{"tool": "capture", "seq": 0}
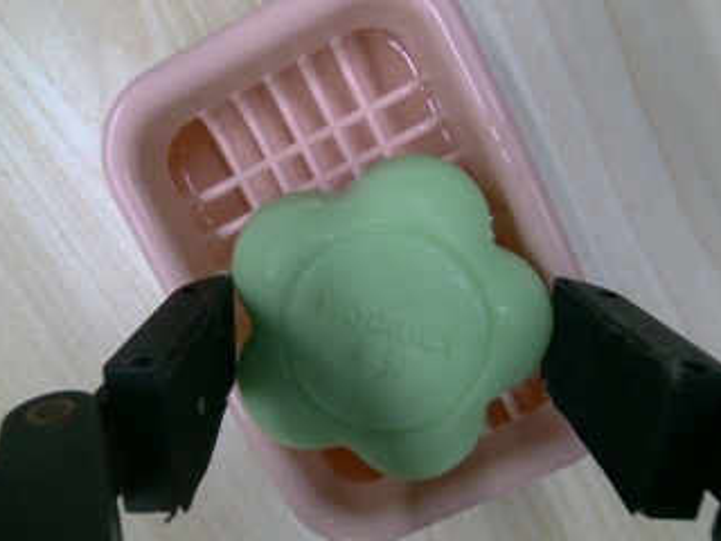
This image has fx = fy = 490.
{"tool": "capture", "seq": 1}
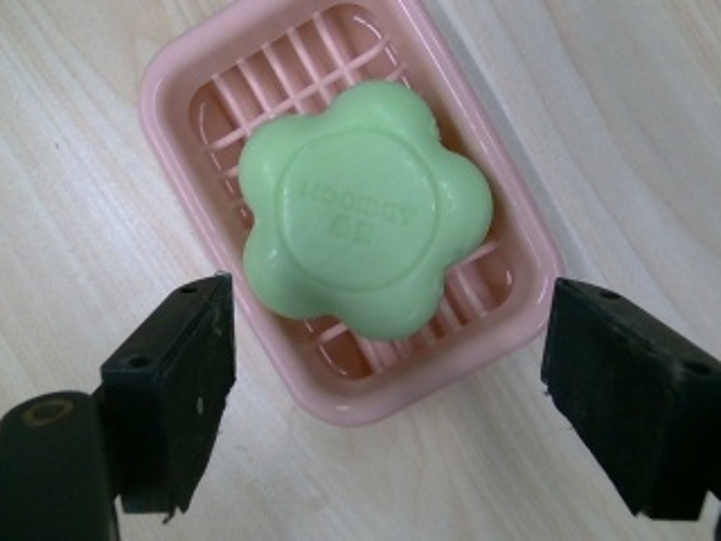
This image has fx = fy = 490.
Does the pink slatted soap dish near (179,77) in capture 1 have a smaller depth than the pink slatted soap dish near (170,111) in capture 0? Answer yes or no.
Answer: No
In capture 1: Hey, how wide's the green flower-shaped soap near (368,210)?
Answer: 2.5 inches
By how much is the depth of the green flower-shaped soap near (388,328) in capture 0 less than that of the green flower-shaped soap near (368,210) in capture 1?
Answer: 1.1 inches
